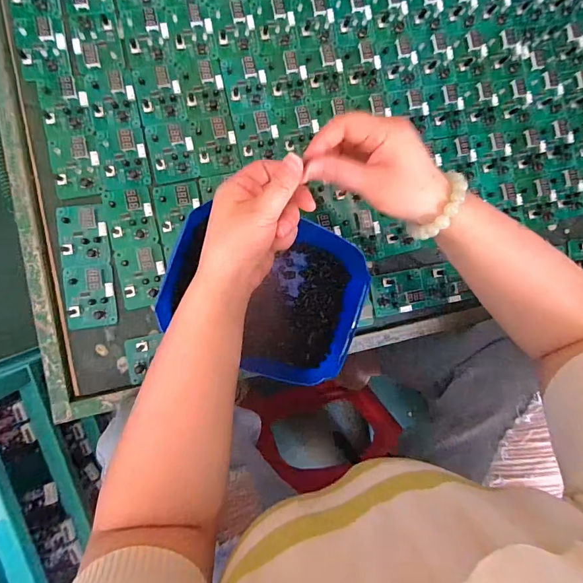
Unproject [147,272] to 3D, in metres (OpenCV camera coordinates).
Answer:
(-0.168, -0.025, 0.450)

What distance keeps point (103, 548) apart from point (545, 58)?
0.74m

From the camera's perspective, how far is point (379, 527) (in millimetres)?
268

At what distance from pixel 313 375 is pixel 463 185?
0.774 feet

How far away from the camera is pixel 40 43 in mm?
413

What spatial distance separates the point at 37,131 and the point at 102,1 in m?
0.17

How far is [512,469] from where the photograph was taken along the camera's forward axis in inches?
17.34

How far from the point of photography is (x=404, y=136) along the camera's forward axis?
295 millimetres

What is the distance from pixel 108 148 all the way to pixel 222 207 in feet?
0.73

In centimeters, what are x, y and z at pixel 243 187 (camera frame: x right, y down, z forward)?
(-4.0, -8.9, 31.5)

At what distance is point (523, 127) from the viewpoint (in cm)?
51.5

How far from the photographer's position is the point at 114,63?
42.9cm

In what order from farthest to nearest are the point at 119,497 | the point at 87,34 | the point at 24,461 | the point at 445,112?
the point at 24,461, the point at 445,112, the point at 87,34, the point at 119,497

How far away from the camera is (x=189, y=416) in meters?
0.30

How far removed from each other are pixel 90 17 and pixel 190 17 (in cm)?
11.5

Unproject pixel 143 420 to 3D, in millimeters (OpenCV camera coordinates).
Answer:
(-110, 94, 300)

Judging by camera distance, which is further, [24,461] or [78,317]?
[24,461]

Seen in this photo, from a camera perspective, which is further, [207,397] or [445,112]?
[445,112]

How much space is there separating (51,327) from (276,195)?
1.030 feet

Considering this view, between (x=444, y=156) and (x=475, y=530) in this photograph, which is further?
(x=444, y=156)

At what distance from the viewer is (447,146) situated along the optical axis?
50.5 centimetres

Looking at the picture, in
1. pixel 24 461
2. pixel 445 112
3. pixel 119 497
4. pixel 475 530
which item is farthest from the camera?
pixel 24 461

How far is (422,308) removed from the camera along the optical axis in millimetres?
508
